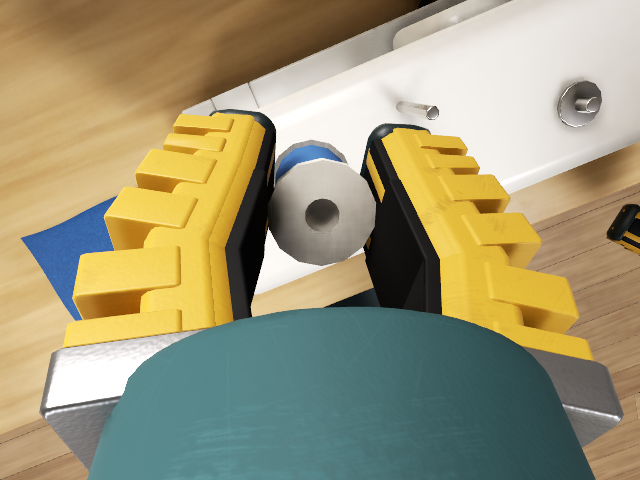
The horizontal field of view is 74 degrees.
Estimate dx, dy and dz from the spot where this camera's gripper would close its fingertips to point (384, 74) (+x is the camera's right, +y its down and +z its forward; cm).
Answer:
(3.3, -7.1, 10.1)

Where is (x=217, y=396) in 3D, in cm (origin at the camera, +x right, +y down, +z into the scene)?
(-1.0, 1.6, 4.2)

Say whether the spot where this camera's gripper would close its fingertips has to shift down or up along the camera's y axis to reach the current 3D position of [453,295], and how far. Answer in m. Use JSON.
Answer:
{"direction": "down", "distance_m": 0.024}

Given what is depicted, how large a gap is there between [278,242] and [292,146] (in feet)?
0.14

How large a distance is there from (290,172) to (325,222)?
0.063ft

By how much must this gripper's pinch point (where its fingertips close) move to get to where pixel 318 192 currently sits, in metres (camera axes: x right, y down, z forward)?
(0.000, 0.002, -0.012)

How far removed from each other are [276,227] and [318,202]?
30 millimetres

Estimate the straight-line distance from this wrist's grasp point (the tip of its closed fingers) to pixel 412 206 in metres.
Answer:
0.03

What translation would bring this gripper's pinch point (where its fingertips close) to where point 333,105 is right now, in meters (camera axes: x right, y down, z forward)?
(0.007, -0.056, 0.102)

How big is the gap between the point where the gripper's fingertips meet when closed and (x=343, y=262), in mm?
410

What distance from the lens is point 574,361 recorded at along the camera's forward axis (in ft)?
0.21

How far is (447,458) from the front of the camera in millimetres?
37

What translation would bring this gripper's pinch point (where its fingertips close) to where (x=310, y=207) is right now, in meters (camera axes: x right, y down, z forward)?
(-0.003, 0.004, 0.012)

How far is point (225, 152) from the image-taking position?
9.6 cm

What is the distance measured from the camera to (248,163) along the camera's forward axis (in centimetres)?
9.6

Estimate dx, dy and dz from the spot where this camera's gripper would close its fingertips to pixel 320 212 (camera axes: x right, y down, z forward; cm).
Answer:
(0.0, 0.6, 0.7)

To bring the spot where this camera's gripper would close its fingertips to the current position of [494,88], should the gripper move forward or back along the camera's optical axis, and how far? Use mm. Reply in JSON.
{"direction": "forward", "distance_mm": 105}

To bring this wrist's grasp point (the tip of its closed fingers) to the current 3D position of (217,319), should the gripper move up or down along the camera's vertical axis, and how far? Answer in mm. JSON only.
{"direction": "down", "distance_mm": 26}

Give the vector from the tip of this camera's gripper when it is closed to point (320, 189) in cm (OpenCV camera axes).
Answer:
(0.0, 0.1, -1.2)

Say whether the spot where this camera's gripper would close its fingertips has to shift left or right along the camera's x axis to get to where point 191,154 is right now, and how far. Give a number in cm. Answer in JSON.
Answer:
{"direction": "left", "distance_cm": 2.9}
